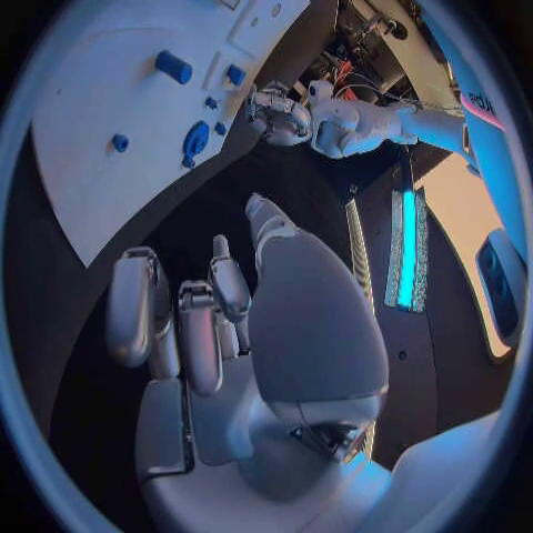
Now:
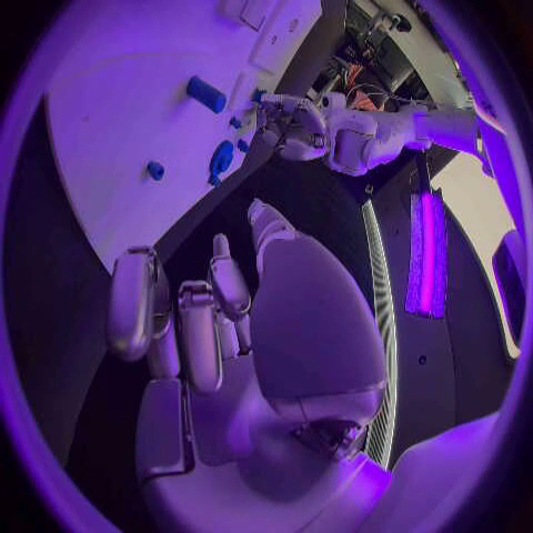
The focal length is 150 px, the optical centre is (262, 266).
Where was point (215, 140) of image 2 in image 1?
[190, 120]
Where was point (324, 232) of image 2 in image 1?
[306, 227]
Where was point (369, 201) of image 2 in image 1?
[352, 200]
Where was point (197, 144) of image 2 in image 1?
[168, 122]
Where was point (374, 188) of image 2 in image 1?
[358, 188]
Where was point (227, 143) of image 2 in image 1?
[202, 124]
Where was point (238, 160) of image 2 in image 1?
[216, 143]
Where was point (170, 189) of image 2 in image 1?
[139, 166]
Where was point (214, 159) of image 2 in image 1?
[188, 140]
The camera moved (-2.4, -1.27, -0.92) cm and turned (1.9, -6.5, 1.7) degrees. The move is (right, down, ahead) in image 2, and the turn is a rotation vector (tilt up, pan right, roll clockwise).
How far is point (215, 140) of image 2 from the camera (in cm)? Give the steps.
Match in image 1: (190, 120)
Lens distortion: too large to triangulate
Estimated depth ~ 20.9 cm
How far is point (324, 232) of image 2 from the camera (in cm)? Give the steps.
Match in image 1: (306, 227)
Lens distortion: too large to triangulate
Estimated depth ~ 132.5 cm
